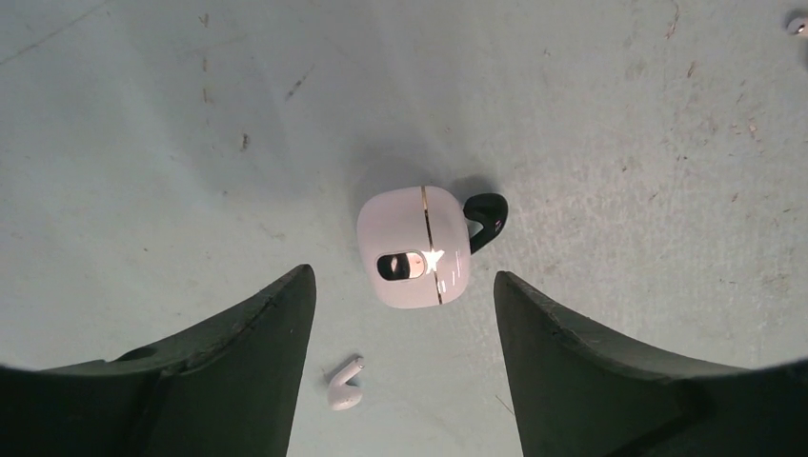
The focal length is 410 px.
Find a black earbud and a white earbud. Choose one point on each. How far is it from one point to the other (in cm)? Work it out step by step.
Black earbud: pixel (486, 205), depth ≈ 16.9 cm
White earbud: pixel (343, 394), depth ≈ 21.8 cm
Gap across the image ≈ 11.9 cm
Depth gap = 21.8 - 16.9 = 4.9 cm
Straight-line distance = √(gap across the image² + depth gap²) = √(11.9² + 4.9²) = 12.9 cm
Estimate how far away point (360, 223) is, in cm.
16.6
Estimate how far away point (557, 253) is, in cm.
18.8
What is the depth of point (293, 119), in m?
0.161
